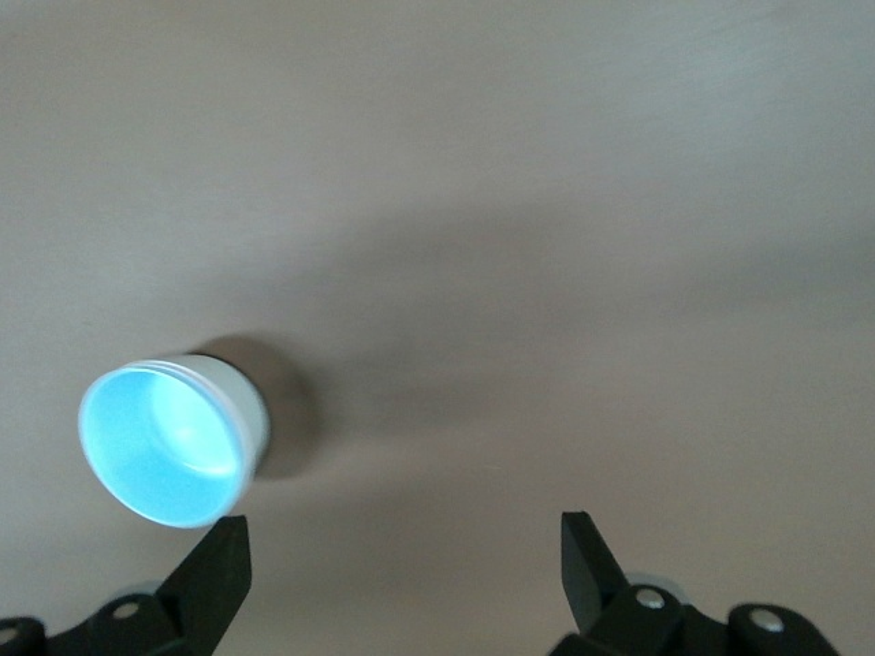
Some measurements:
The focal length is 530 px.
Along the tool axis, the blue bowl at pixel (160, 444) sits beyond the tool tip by 22.3cm.
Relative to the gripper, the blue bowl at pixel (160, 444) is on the left.
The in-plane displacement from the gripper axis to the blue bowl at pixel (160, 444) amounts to 19.5cm left and 5.1cm down.
